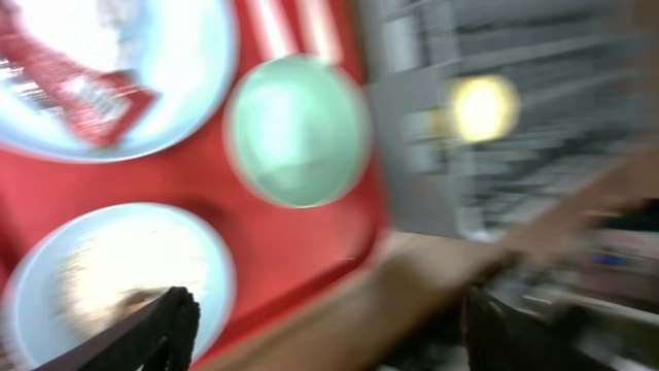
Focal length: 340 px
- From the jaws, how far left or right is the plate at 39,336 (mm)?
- About 171 mm to the left, I think.
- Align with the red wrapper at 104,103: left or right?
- Left, judging by the image.
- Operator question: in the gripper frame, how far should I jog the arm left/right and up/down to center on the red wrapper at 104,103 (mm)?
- Move the gripper 154 mm to the left and 23 mm up.
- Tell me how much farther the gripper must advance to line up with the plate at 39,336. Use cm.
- About 6.5 cm, forward only.
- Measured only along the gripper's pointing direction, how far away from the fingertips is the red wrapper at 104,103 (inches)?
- 6.2 in more.
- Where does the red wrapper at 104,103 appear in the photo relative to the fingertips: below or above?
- The red wrapper at 104,103 appears above the fingertips in the photo.
